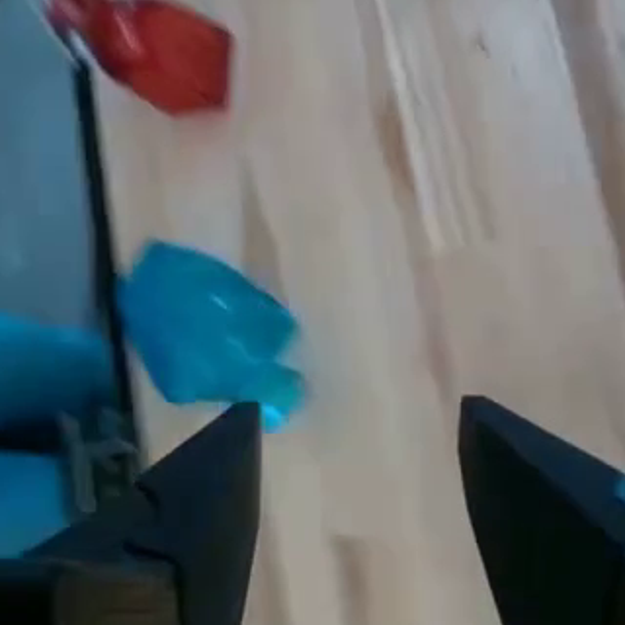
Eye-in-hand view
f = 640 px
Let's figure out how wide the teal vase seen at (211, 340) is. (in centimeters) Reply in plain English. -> Best guess: 10.4 centimetres.
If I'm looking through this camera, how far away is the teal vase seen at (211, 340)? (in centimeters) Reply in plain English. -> I'd estimate 35.3 centimetres.
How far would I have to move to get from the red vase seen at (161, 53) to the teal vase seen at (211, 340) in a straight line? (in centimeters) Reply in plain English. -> Straight line: 17.4 centimetres.
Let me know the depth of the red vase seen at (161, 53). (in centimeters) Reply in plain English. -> Roughly 37.3 centimetres.
